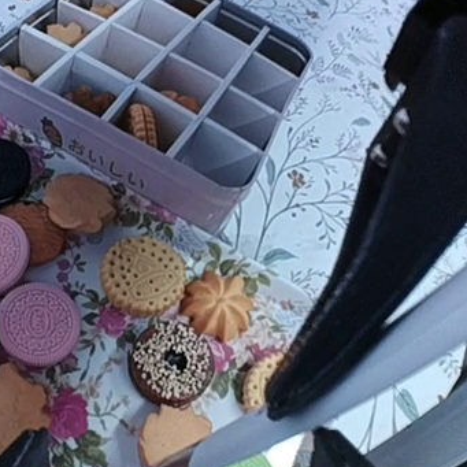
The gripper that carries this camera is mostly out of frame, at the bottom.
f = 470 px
Does the extended centerline of the gripper come within 4.4 centimetres of the tan leaf-shaped cookie at (170, 429)? (Y/N)
N

How much should the hand move in the plane at right angles to the fingers to point right at the divided tin at (175, 37), in cm? Reply in plain English.
Needs 0.5 centimetres left and 6.6 centimetres up to point at the divided tin at (175, 37).

For alignment with the tan flower-shaped cookie at (6, 404), is a rightward move of the end effector required? (Y/N)
N

the floral tray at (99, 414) less than 8 centimetres from the end effector fingertips
(Y/N)
N

